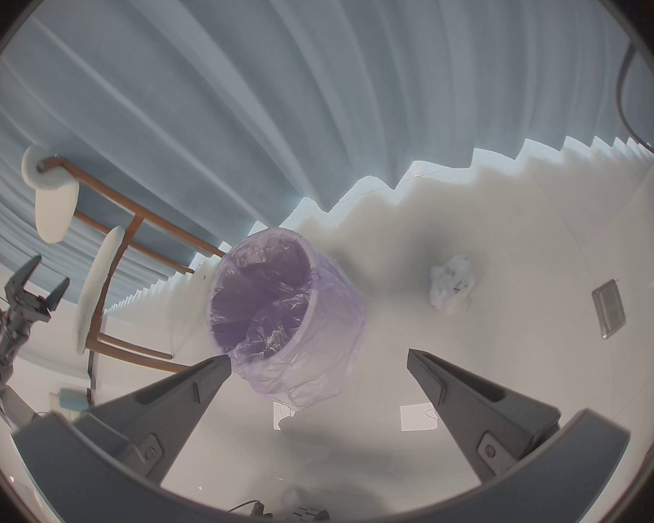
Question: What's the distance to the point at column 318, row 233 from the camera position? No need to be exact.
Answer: 61 cm

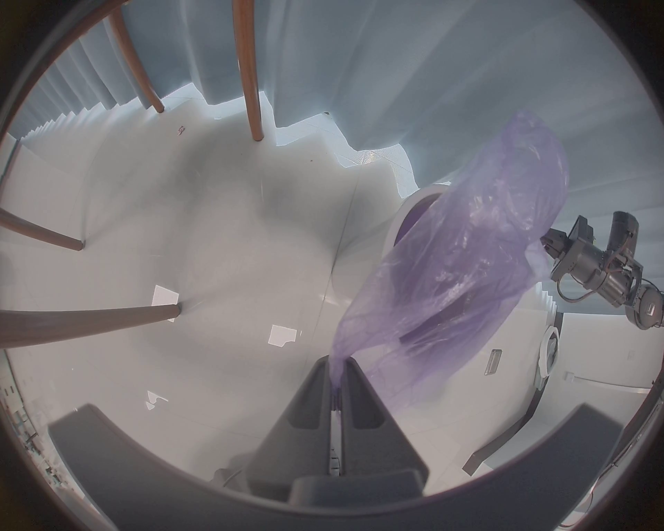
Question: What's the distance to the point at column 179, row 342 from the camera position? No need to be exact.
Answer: 30 cm

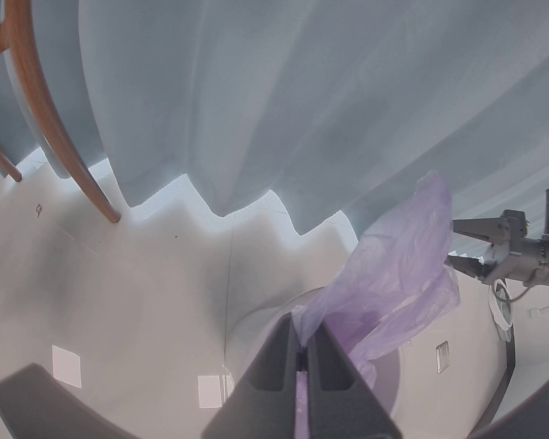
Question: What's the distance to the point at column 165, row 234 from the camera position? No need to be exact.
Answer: 39 cm

